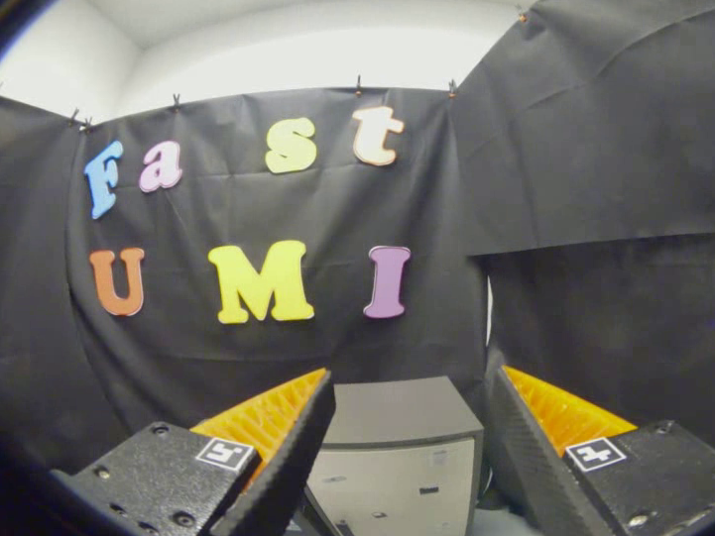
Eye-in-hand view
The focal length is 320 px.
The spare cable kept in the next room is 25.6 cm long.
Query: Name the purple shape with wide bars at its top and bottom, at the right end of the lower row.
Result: The letter I
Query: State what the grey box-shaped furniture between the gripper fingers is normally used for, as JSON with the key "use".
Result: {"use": "storing things"}
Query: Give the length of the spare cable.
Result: 25.6 cm
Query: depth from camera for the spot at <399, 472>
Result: roughly 50.9 cm
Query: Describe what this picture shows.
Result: A gripper with two black and orange fingers faces a grey cabinet and a black cloth backdrop with colourful letters spelling "Fast UMI".
